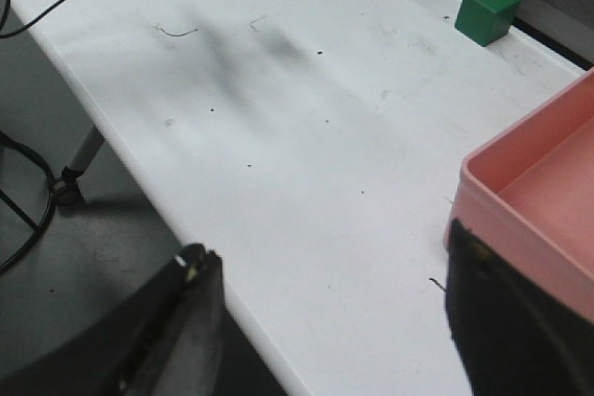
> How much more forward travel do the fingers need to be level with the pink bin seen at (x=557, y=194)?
The pink bin seen at (x=557, y=194) is 33.4 centimeters ahead.
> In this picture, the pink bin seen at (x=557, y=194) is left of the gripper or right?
It's right for the pink bin seen at (x=557, y=194).
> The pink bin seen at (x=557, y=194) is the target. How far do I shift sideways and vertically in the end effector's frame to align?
To center the pink bin seen at (x=557, y=194) on the tool axis, the gripper moves 21.4 centimeters right and 14.8 centimeters down.
